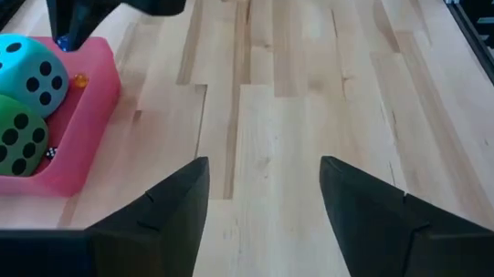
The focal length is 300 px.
Q: Move the pink tray at <78, 121>, not the camera: which way, horizontally, gets it centred in the image?
Options: right | left
A: right
Q: On which side of the teal die at <9, 66> does the gripper appear in the picture, right or left?
Options: left | right
A: right
Q: To bring the pink tray at <78, 121> over to the teal die at <9, 66>, does the robot need to move it down or up in the image?
Options: down | up
A: up
